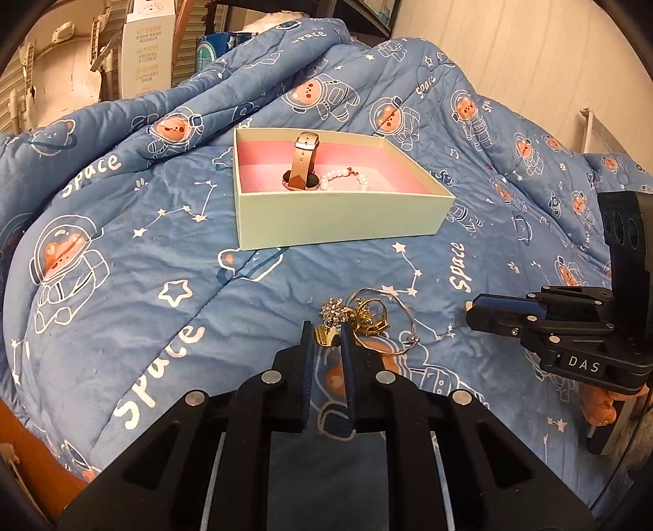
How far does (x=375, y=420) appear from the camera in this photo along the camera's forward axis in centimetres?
6.5

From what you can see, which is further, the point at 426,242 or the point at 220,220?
the point at 426,242

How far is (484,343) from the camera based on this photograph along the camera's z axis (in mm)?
160

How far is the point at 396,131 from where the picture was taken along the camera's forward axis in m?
0.37

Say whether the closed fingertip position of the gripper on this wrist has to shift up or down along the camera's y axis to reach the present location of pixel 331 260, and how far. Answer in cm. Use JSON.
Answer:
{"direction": "up", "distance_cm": 3.7}

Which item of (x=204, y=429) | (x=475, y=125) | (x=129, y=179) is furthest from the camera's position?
(x=475, y=125)

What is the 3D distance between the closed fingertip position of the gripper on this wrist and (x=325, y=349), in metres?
0.01

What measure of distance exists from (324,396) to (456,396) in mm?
71

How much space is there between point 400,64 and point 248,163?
12.23 inches

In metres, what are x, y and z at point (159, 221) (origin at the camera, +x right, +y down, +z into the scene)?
(-0.136, -0.034, 0.172)

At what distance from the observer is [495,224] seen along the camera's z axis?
30.9 centimetres

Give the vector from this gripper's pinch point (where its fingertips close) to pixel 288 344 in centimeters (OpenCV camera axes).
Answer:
(-2.0, 1.0, 0.2)

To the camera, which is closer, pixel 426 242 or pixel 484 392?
pixel 484 392

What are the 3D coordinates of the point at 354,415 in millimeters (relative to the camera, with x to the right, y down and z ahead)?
(9, 47, 67)

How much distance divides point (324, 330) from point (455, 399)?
85mm

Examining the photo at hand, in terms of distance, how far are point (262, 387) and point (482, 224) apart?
1.102 ft

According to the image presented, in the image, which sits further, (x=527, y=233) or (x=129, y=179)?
(x=527, y=233)

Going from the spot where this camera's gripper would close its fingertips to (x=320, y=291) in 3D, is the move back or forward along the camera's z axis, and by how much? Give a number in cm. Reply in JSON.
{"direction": "forward", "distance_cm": 3.5}

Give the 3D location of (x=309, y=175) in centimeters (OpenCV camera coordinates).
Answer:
(-1.7, -9.6, 26.0)

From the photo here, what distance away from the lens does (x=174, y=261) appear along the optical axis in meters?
0.15

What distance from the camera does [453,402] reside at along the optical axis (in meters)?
0.06

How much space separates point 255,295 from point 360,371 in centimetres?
9.1

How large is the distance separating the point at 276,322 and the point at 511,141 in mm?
601

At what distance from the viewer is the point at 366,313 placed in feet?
0.52

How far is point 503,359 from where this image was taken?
0.15 metres

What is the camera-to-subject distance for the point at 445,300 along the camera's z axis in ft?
0.61

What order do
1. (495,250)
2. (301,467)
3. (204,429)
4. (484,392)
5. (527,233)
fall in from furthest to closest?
(527,233) → (495,250) → (484,392) → (301,467) → (204,429)
